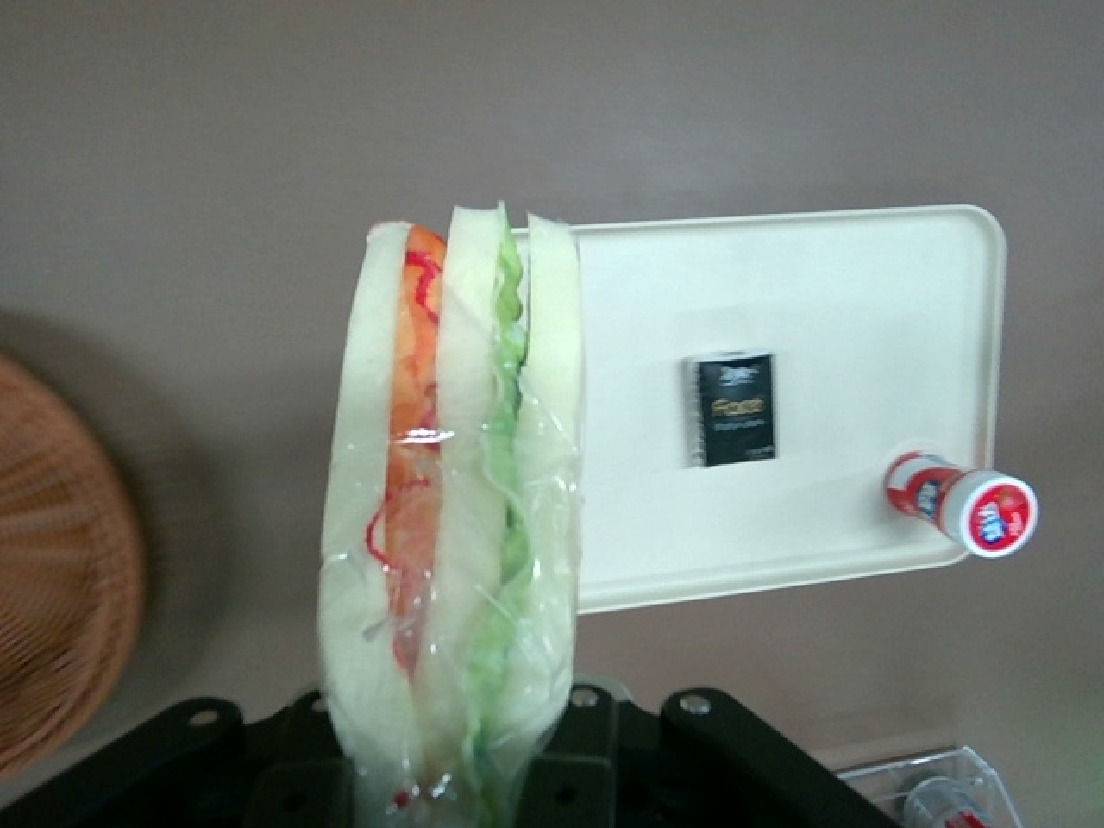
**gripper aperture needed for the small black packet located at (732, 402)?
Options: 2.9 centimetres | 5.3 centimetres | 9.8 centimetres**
5.3 centimetres

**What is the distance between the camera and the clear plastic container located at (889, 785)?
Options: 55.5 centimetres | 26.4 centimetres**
55.5 centimetres

